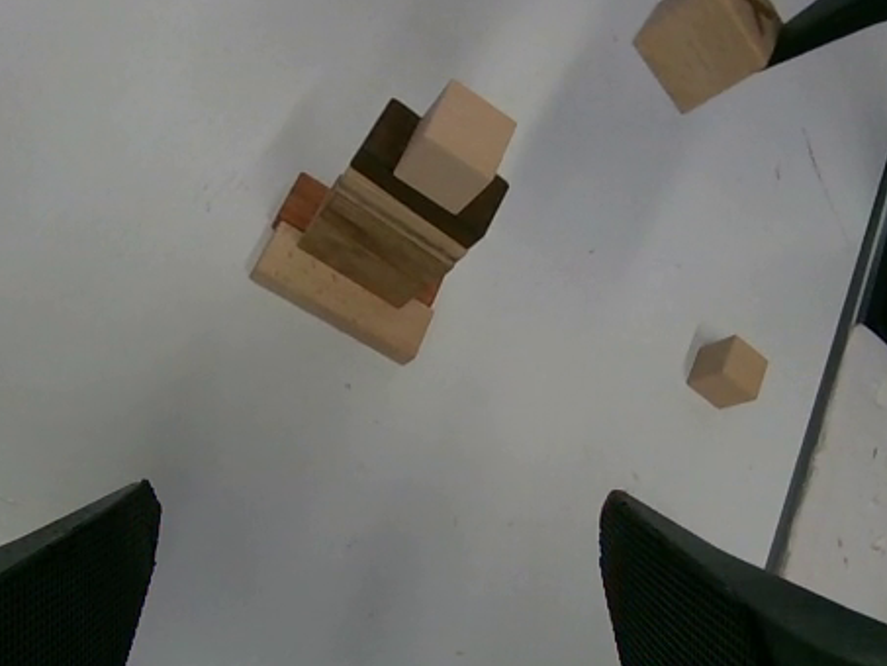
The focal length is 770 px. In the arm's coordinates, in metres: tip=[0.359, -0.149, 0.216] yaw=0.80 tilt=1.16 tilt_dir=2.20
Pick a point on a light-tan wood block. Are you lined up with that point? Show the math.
Light-tan wood block: pixel (709, 36)
Where the gripper would land, going straight down: (212, 558)
Gap right in the picture: about 0.107 m
Gap up in the picture: about 0.148 m
Picture right, in the arm's axes = (cos(yaw), sin(yaw)) = (cos(0.80), sin(0.80)) = (0.697, 0.717)
Picture up, in the arm's axes = (-sin(yaw), cos(yaw)) = (-0.717, 0.697)
Move = gap right * picture right + gap up * picture up = 0.107 * (0.697, 0.717) + 0.148 * (-0.717, 0.697) = (-0.032, 0.180) m
Goal = tip + move = (0.359, -0.149) + (-0.032, 0.180) = (0.327, 0.031) m
Length of the move = sqrt((-0.032)^2 + 0.180^2) = 0.183 m
Lined up (within 0.02 m)? 0.183 >= 0.02, so no
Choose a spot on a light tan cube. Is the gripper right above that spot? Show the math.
Light tan cube: pixel (727, 373)
Where the gripper would land, going straight down: (212, 558)
Gap right in the picture: about 0.287 m
Gap up in the picture: about 0.117 m
Picture right, in the arm's axes = (cos(yaw), sin(yaw)) = (cos(0.80), sin(0.80)) = (0.697, 0.717)
Picture up, in the arm's axes = (-sin(yaw), cos(yaw)) = (-0.717, 0.697)
Move = gap right * picture right + gap up * picture up = 0.287 * (0.697, 0.717) + 0.117 * (-0.717, 0.697) = (0.116, 0.287) m
Goal = tip + move = (0.359, -0.149) + (0.116, 0.287) = (0.475, 0.138) m
Length of the move = sqrt(0.116^2 + 0.287^2) = 0.310 m
Lined up (within 0.02 m)? 0.310 >= 0.02, so no
